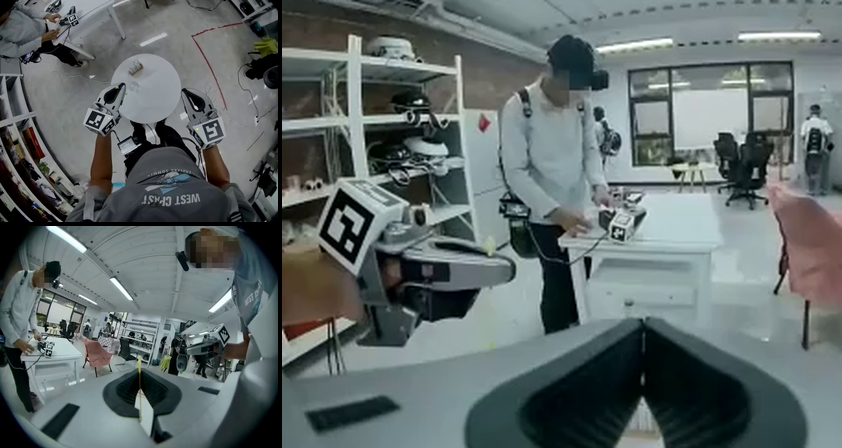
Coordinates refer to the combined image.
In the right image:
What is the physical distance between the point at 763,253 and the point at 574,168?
6.308 ft

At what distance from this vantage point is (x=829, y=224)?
32.18 inches

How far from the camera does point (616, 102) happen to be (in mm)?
4464

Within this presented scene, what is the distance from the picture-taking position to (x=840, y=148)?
2994mm

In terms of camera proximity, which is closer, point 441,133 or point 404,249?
point 404,249

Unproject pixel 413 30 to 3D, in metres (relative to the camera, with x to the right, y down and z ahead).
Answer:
(-1.604, -1.836, 2.403)

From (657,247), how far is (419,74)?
2398 mm

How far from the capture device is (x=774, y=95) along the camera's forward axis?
3292 mm

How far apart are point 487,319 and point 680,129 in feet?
12.981

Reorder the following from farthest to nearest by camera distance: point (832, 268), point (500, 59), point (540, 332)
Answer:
point (500, 59) → point (540, 332) → point (832, 268)

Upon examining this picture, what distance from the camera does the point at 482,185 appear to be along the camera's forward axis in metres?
2.751

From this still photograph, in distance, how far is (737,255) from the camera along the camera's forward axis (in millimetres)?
2074

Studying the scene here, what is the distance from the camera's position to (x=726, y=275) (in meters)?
1.844

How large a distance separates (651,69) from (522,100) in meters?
3.962

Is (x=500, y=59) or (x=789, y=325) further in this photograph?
(x=500, y=59)

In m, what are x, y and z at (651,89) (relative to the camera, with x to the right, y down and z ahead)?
(1.406, -2.241, 4.118)

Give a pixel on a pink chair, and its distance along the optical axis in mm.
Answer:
(837, 251), 838 mm

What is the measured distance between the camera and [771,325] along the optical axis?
1252mm
